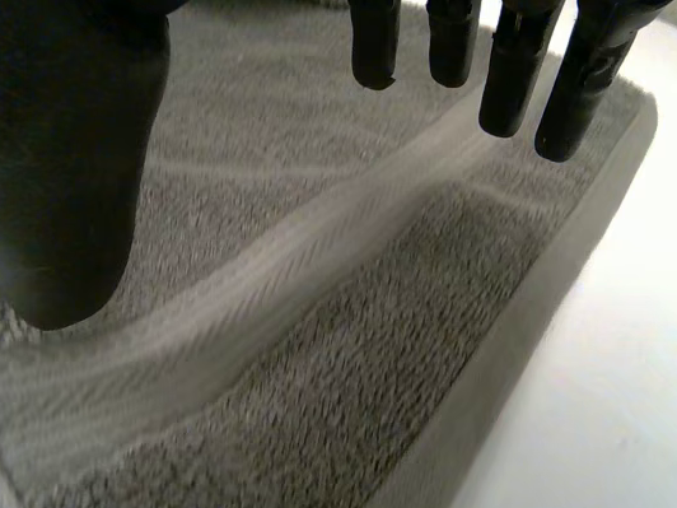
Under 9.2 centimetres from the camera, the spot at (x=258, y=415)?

Nope

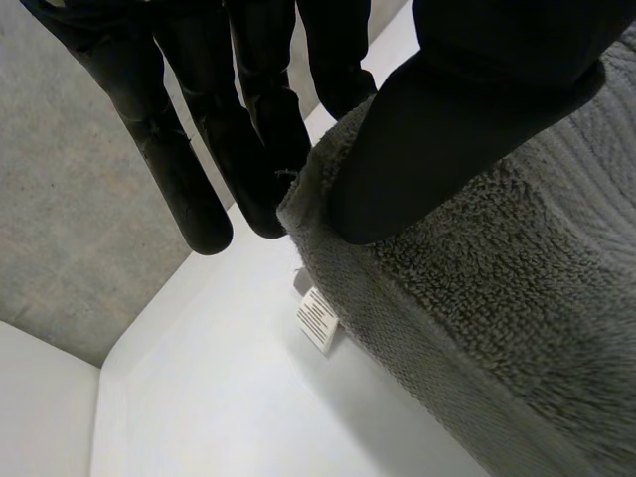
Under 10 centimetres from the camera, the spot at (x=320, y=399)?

Nope

